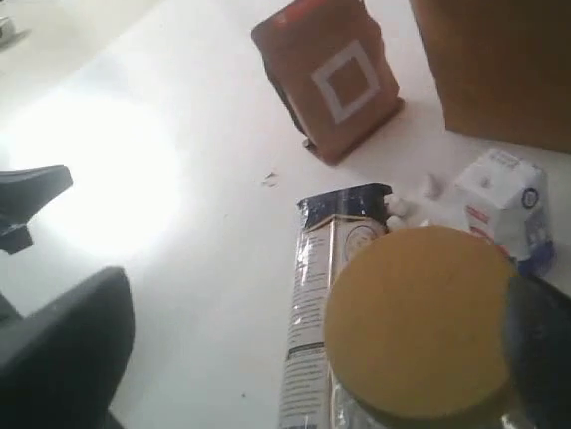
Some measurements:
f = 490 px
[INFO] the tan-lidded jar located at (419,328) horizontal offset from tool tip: Right: 45 millimetres
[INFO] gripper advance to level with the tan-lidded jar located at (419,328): 74 millimetres
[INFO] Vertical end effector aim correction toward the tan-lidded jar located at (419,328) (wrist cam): Down
